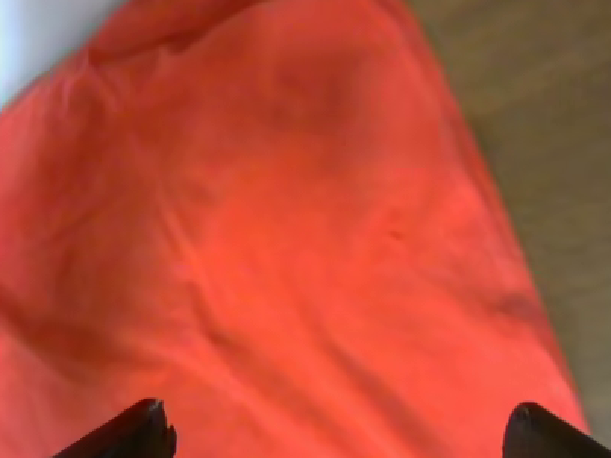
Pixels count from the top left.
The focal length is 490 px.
Q1. Moving forward 3.2 inches along where it's aimed, does the hand stay short of the fabric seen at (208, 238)? Write 1 for yes and 0 for no.
A1. 1

Q2. Sideways adjustment for the fabric, in inches?
A2. left by 3.0

